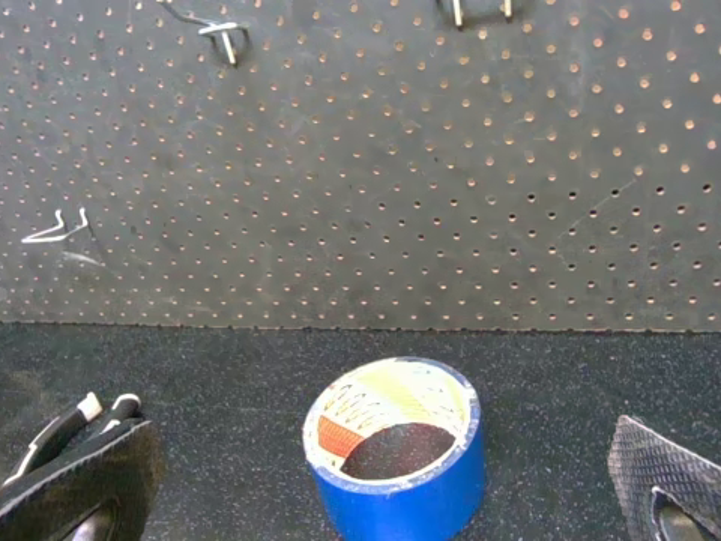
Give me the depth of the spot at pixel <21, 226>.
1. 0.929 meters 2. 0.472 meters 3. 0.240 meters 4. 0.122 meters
2
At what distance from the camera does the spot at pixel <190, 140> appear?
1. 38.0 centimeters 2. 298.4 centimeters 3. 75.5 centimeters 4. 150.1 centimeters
1
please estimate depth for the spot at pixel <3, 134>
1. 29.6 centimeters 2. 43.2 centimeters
2
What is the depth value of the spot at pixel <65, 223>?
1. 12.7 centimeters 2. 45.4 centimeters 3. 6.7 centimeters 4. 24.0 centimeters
2
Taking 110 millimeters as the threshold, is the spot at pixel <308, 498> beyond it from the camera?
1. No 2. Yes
2
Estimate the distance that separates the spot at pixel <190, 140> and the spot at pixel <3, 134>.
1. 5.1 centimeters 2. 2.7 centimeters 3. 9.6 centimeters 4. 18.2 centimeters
4
